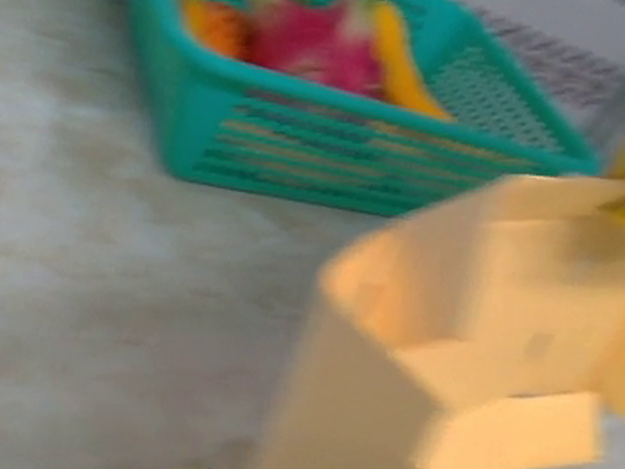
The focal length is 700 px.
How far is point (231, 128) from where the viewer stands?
41.2cm

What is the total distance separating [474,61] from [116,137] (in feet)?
1.155

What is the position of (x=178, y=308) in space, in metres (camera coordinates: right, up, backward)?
(-0.070, -0.039, -0.369)

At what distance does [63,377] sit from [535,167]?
35.2cm

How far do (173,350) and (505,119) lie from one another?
0.381 meters

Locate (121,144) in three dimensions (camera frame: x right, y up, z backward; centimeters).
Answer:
(-12.1, 5.7, -45.0)

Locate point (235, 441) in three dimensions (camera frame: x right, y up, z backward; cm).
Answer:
(-3.6, -9.6, -32.4)

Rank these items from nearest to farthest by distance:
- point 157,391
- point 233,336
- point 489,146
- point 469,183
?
1. point 157,391
2. point 233,336
3. point 489,146
4. point 469,183

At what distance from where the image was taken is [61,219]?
37.8cm

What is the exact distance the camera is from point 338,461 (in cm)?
15.6

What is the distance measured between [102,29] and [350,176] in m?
0.233

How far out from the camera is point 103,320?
1.118 feet

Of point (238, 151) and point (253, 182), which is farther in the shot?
point (253, 182)

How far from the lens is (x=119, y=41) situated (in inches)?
21.39

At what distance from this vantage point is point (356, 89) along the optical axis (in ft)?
1.558

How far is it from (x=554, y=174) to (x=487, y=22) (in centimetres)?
29.4

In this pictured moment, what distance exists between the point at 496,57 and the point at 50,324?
0.466m

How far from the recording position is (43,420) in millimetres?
289

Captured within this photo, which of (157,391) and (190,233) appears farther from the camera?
(190,233)

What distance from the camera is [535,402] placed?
1.079 feet

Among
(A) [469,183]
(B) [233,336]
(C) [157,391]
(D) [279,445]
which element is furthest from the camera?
(A) [469,183]

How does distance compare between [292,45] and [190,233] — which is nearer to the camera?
[190,233]

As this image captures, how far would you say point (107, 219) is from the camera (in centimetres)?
39.5
